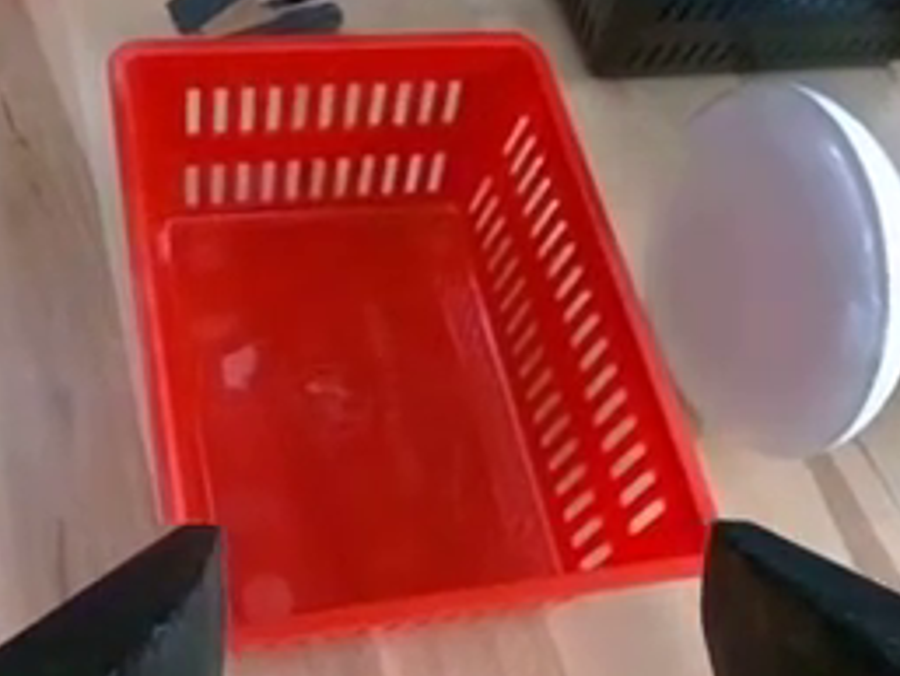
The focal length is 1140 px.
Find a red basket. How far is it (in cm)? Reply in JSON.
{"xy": [390, 341], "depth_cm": 31.5}
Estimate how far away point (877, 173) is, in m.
0.249
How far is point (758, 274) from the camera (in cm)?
27.8
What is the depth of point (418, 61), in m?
0.300
